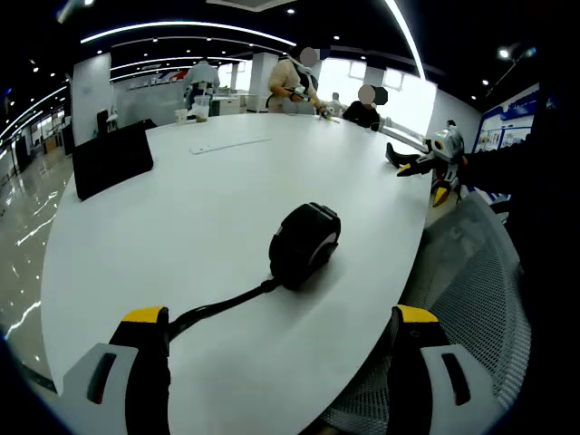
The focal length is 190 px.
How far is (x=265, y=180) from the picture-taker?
0.419 m

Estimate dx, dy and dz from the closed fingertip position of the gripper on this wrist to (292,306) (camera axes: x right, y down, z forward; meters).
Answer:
(0.004, 0.040, 0.087)

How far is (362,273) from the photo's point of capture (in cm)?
25.6

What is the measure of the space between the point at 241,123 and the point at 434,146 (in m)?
0.862

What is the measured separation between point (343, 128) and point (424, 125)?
394.1 cm

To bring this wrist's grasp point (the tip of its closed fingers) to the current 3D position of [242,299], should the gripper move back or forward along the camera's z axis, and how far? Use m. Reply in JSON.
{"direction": "forward", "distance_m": 0.075}

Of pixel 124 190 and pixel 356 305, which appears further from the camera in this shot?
pixel 124 190

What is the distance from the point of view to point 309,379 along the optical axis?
0.140m

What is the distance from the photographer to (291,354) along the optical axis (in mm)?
160

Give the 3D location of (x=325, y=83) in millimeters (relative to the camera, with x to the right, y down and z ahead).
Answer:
(1234, -4210, 4759)

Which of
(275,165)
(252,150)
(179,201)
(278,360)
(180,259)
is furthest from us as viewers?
(252,150)

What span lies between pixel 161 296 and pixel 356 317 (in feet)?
0.770

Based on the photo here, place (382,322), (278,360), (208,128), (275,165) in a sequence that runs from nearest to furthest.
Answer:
(278,360) → (382,322) → (275,165) → (208,128)

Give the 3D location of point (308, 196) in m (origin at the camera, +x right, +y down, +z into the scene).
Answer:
(0.047, -0.050, 0.394)

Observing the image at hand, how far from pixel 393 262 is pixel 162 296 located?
340 millimetres

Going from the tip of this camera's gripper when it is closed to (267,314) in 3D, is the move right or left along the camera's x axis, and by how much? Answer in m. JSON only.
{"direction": "left", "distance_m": 0.023}

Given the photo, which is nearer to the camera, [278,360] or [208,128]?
[278,360]

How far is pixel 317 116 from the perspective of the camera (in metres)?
1.554

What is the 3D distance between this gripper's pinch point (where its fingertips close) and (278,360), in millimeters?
90

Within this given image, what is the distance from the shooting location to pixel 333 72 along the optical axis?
4.387m

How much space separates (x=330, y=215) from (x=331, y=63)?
6.393 meters

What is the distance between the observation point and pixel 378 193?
467 millimetres

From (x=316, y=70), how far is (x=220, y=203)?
21.342 feet

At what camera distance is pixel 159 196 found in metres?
0.322

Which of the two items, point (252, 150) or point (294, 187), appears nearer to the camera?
point (294, 187)

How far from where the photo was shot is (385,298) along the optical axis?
0.737 feet

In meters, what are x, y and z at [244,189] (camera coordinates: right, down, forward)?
(-0.084, -0.061, 0.377)
